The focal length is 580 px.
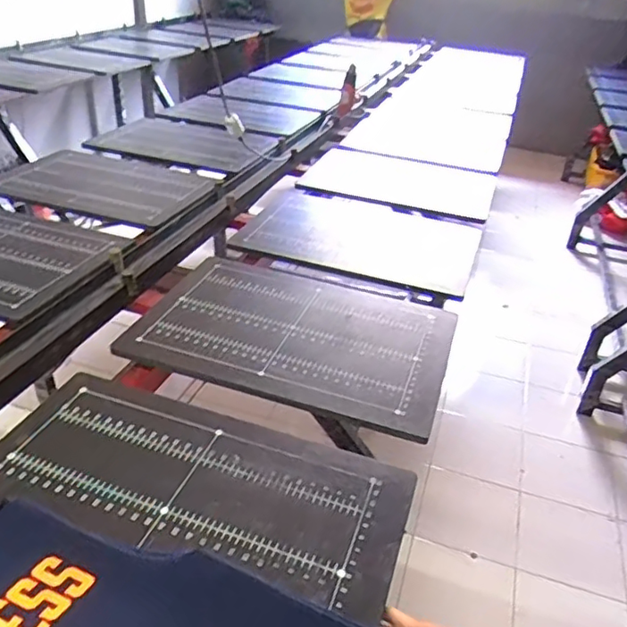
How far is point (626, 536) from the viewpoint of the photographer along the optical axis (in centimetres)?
198.2

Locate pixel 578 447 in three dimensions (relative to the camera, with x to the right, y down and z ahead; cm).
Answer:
(101.5, 51.5, 223.2)

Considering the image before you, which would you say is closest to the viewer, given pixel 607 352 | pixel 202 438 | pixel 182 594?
pixel 182 594

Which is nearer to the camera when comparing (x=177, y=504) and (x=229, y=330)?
(x=177, y=504)

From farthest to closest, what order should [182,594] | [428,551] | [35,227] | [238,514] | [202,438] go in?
[428,551]
[35,227]
[202,438]
[238,514]
[182,594]

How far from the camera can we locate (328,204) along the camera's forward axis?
194.4 centimetres

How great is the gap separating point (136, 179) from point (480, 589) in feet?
5.521

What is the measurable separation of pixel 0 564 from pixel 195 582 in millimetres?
244

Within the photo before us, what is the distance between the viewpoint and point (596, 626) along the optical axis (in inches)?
63.69

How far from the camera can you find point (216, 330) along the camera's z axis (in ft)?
3.908

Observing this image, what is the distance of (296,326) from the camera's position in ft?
4.008

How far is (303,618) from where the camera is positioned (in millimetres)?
652

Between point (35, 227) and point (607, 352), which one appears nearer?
point (35, 227)

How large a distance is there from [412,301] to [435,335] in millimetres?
147

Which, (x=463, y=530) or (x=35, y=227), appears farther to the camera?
(x=463, y=530)

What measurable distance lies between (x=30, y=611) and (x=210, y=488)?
0.258 metres

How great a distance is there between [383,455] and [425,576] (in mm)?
534

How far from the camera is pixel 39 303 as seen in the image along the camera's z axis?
125.1cm

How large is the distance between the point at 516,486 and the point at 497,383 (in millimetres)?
675

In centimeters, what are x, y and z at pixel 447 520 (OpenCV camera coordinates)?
(48.3, 74.2, 209.2)

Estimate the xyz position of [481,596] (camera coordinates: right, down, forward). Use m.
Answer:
(0.492, 0.827, 1.703)

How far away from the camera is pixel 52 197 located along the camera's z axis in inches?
69.13

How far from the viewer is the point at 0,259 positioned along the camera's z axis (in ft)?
4.583
